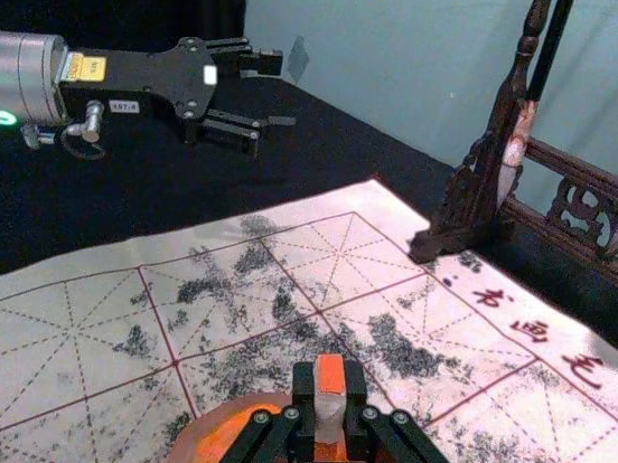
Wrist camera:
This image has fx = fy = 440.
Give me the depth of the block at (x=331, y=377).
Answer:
14.5cm.
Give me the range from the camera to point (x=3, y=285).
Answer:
30.5cm.
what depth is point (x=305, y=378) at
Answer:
14.8cm.
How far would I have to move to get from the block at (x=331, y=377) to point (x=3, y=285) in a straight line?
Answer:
27.4cm.
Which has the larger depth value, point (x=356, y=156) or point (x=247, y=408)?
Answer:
Point (x=356, y=156).
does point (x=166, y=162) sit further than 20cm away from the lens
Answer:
Yes.
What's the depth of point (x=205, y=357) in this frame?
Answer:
26.3cm.
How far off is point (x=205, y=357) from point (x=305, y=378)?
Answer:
13.3cm.
